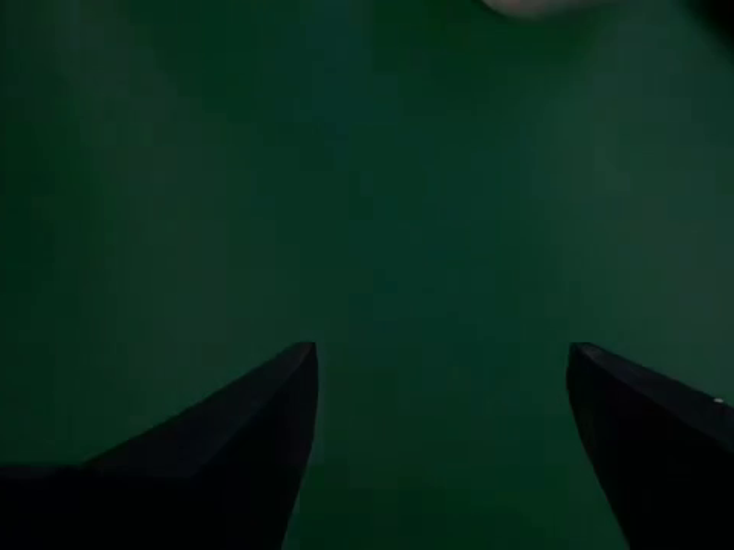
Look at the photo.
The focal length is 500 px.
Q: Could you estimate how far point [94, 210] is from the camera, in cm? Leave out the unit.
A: 21.3
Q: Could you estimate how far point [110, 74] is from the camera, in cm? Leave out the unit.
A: 24.9
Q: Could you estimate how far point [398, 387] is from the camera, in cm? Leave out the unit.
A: 18.6
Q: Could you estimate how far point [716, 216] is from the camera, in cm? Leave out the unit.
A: 23.6
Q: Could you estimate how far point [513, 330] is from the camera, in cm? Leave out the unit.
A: 20.0
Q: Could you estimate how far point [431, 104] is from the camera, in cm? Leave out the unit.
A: 25.8
